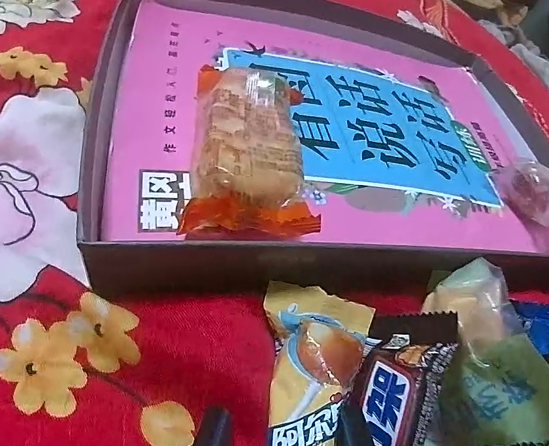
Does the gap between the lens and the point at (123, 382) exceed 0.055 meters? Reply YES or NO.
YES.

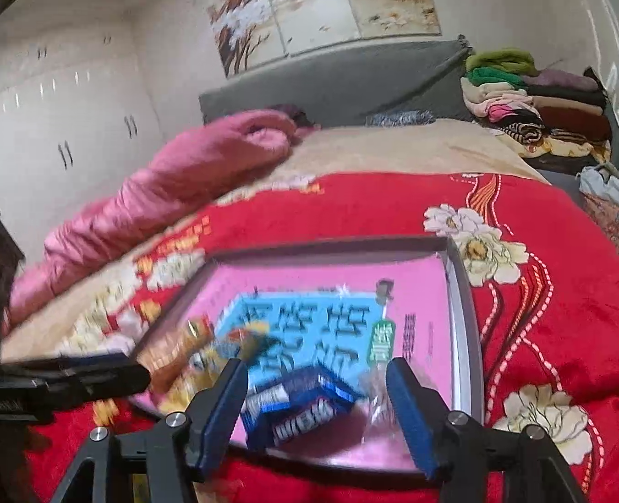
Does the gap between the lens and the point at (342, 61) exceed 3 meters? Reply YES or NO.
NO.

